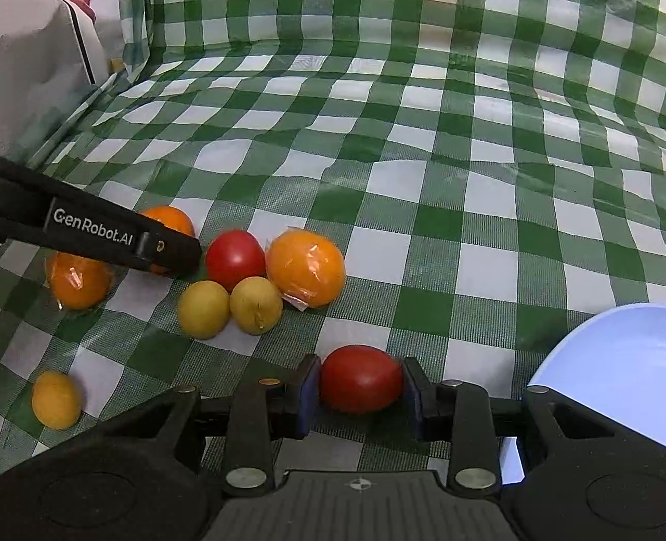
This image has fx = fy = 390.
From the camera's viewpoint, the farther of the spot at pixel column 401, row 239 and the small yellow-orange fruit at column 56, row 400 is the spot at pixel column 401, row 239.
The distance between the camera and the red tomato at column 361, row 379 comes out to 127 millimeters.
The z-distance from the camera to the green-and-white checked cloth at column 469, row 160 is 252 millimeters.
